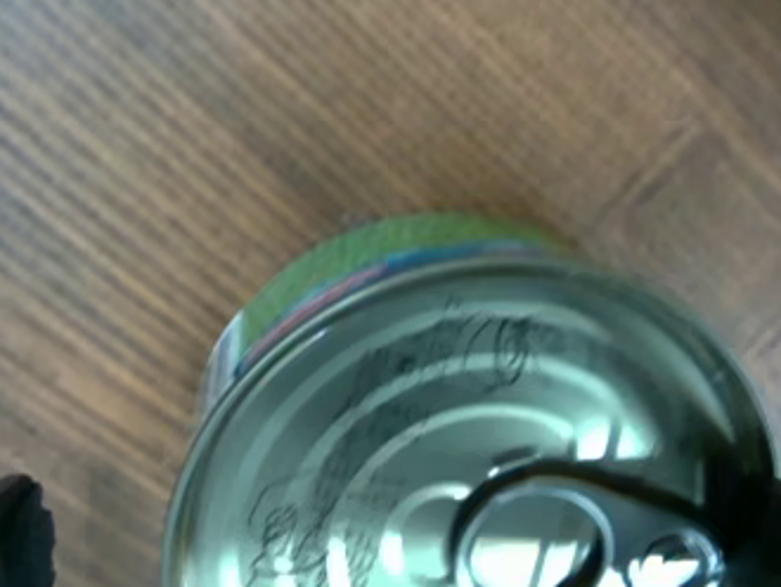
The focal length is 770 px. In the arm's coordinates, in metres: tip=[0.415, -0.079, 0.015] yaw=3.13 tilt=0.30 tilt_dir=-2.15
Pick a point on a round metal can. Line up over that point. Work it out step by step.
Round metal can: at (443, 358)
Where the gripper would land: (382, 516)
Offset right in the picture ≈ 0.006 m
Offset up in the picture ≈ 0.024 m
Picture right, in the arm's axes = (cos(yaw), sin(yaw)) = (cos(3.13), sin(3.13)) = (-1.000, 0.012)
Picture up, in the arm's axes = (-sin(yaw), cos(yaw)) = (-0.012, -1.000)
Move = offset right × picture right + offset up × picture up = 0.006 × (-1.000, 0.012) + 0.024 × (-0.012, -1.000) = (-0.006, -0.024) m
New position = tip + move = (0.415, -0.079) + (-0.006, -0.024) = (0.409, -0.103) m
Length of the move = √((-0.006)² + (-0.024)²) = 0.025 m
Lined up to begin with (within 0.02 m)? 0.025 ≥ 0.02, so no
